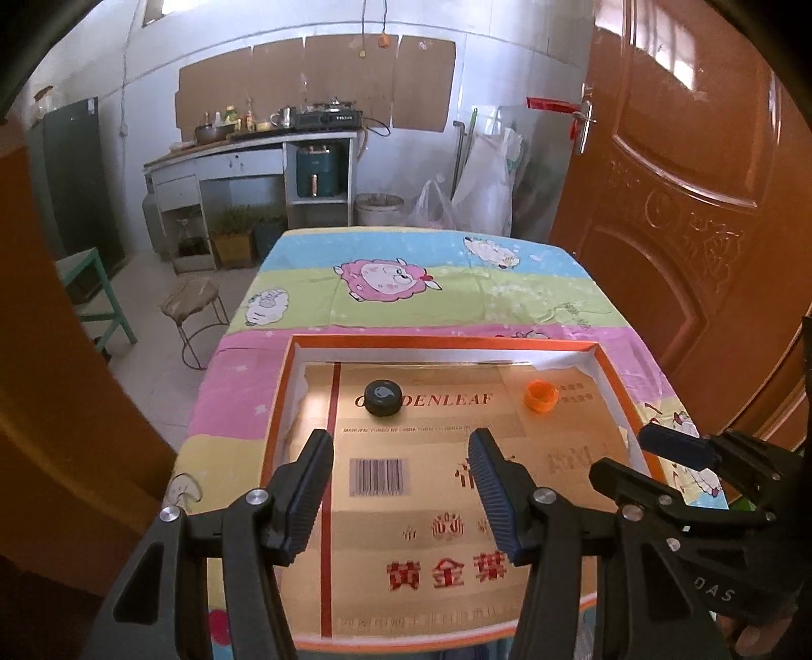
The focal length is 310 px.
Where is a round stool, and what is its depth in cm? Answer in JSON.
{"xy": [193, 305], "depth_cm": 93.1}
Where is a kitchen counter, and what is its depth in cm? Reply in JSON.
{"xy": [252, 144], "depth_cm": 109.0}
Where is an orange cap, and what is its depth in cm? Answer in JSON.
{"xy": [542, 395], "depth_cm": 25.7}
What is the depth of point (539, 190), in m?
1.280
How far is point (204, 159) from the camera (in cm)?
110.0
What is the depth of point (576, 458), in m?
0.214
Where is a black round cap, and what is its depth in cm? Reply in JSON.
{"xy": [384, 397], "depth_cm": 23.6}
